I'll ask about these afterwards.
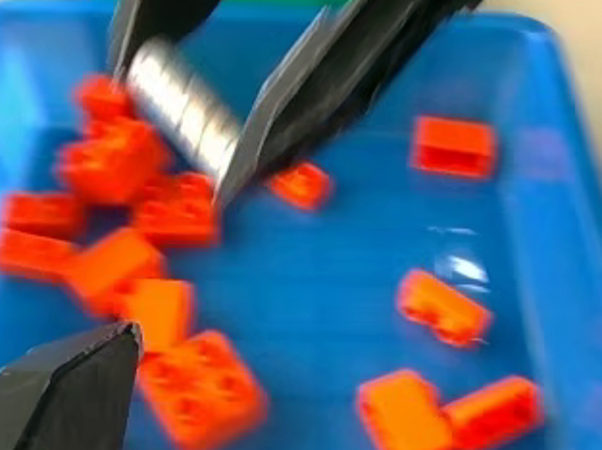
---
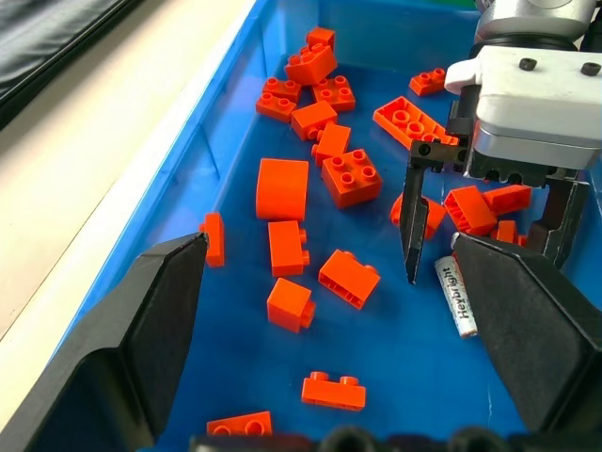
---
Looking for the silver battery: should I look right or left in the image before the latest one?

left

